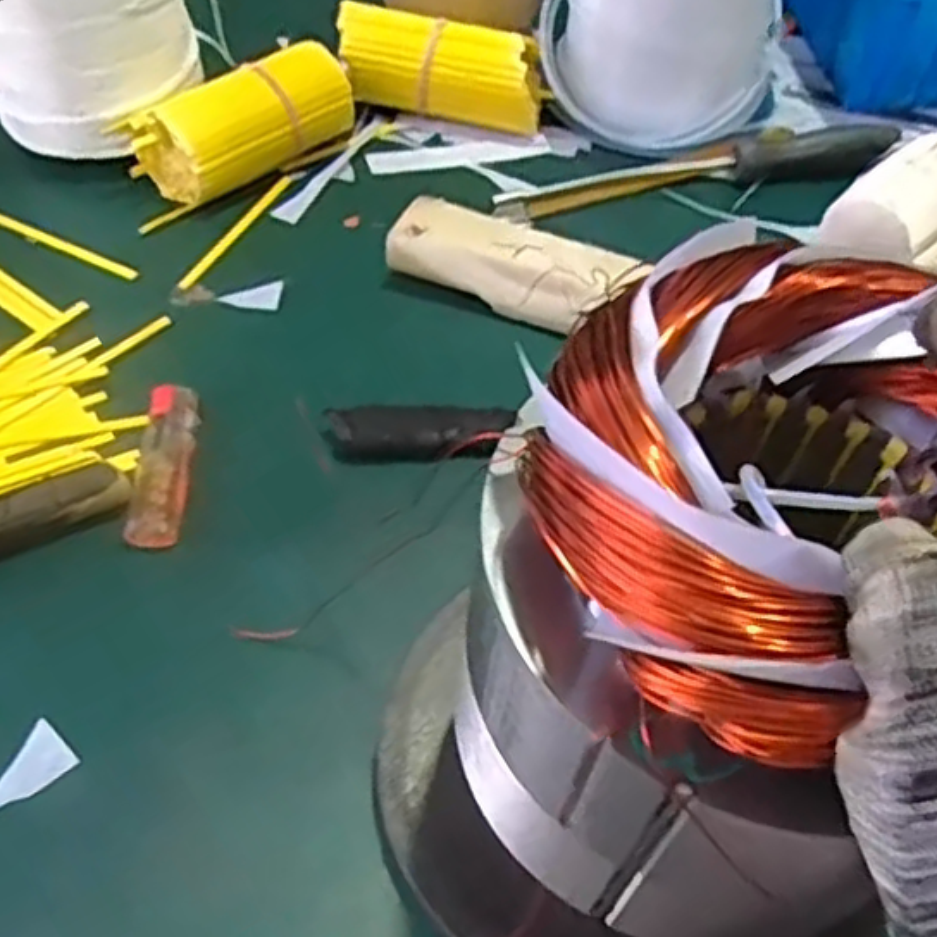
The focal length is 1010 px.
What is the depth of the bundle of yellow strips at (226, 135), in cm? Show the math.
Edges: (139, 173), (349, 79)
Physical span ≈ 13.2 cm
Span in the image = sqrt((349 - 139)^2 + (173 - 79)^2) = 230 px
Depth = focal length * physical span / span in the image = 1010 * 13.2 / 230 = 58.0 cm
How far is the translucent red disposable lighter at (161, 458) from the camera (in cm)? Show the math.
Edges: (182, 386), (149, 551)
Physical span ≈ 7.7 cm
Span in the image = sqrt((182 - 149)^2 + (551 - 386)^2) = 168 px
Depth = focal length * physical span / span in the image = 1010 * 7.7 / 168 = 46.3 cm
